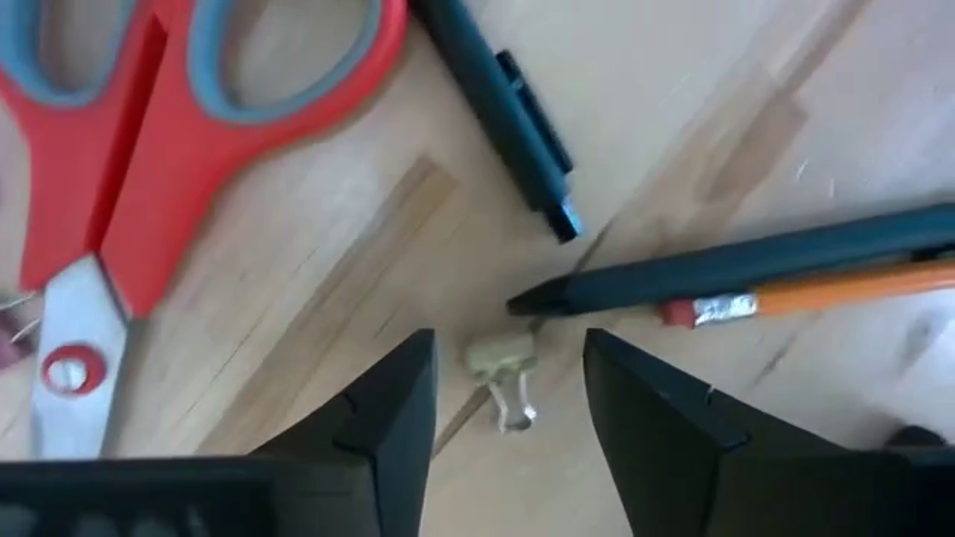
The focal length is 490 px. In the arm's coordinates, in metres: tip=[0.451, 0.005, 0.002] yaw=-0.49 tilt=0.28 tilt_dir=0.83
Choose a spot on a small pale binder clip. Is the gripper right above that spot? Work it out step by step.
Small pale binder clip: pixel (503, 367)
Where the gripper would land: (521, 348)
Error right in the picture ≈ -0.003 m
Error up in the picture ≈ -0.004 m
Picture right, in the arm's axes = (cos(yaw), sin(yaw)) = (cos(-0.49), sin(-0.49)) = (0.882, -0.471)
Picture up, in the arm's axes = (-sin(yaw), cos(yaw)) = (0.471, 0.882)
Move = error right × picture right + error up × picture up = -0.003 × (0.882, -0.471) + (-0.004) × (0.471, 0.882) = (-0.005, -0.002) m
Target = tip + move = (0.451, 0.005) + (-0.005, -0.002) = (0.446, 0.003) m
Distance to move = √((-0.005)² + (-0.002)²) = 0.005 m
Lined up (within 0.02 m)? 0.005 < 0.02, so yes
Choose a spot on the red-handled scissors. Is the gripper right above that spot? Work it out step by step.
Red-handled scissors: pixel (166, 166)
Where the gripper would land: (521, 348)
Error right in the picture ≈ -0.071 m
Error up in the picture ≈ 0.039 m
Picture right, in the arm's axes = (cos(yaw), sin(yaw)) = (cos(-0.49), sin(-0.49)) = (0.882, -0.471)
Picture up, in the arm's axes = (-sin(yaw), cos(yaw)) = (0.471, 0.882)
Move = error right × picture right + error up × picture up = -0.071 × (0.882, -0.471) + 0.039 × (0.471, 0.882) = (-0.044, 0.068) m
Target = tip + move = (0.451, 0.005) + (-0.044, 0.068) = (0.407, 0.073) m
Distance to move = √((-0.044)² + 0.068²) = 0.081 m
Lined up (within 0.02 m)? 0.081 ≥ 0.02, so no
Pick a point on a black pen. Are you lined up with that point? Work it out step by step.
Black pen: pixel (746, 266)
Where the gripper would land: (521, 348)
Error right in the picture ≈ 0.051 m
Error up in the picture ≈ 0.019 m
Picture right, in the arm's axes = (cos(yaw), sin(yaw)) = (cos(-0.49), sin(-0.49)) = (0.882, -0.471)
Picture up, in the arm's axes = (-sin(yaw), cos(yaw)) = (0.471, 0.882)
Move = error right × picture right + error up × picture up = 0.051 × (0.882, -0.471) + 0.019 × (0.471, 0.882) = (0.054, -0.007) m
Target = tip + move = (0.451, 0.005) + (0.054, -0.007) = (0.505, -0.002) m
Distance to move = √(0.054² + (-0.007)²) = 0.054 m
Lined up (within 0.02 m)? 0.054 ≥ 0.02, so no
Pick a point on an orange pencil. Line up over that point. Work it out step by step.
Orange pencil: pixel (836, 293)
Where the gripper would land: (521, 348)
Error right in the picture ≈ 0.073 m
Error up in the picture ≈ 0.013 m
Picture right, in the arm's axes = (cos(yaw), sin(yaw)) = (cos(-0.49), sin(-0.49)) = (0.882, -0.471)
Picture up, in the arm's axes = (-sin(yaw), cos(yaw)) = (0.471, 0.882)
Move = error right × picture right + error up × picture up = 0.073 × (0.882, -0.471) + 0.013 × (0.471, 0.882) = (0.071, -0.023) m
Target = tip + move = (0.451, 0.005) + (0.071, -0.023) = (0.522, -0.018) m
Distance to move = √(0.071² + (-0.023)²) = 0.075 m
Lined up before moving (within 0.02 m)? 0.075 ≥ 0.02, so no
